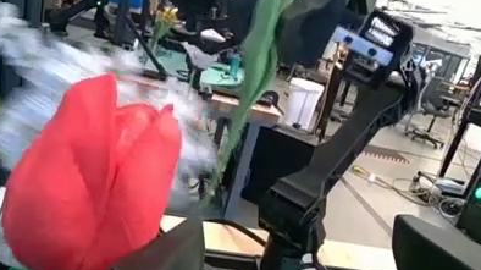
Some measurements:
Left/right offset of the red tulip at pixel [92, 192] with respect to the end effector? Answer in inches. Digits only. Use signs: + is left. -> +2
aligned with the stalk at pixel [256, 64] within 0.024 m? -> No.
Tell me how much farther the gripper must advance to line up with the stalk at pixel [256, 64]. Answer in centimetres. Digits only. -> 13
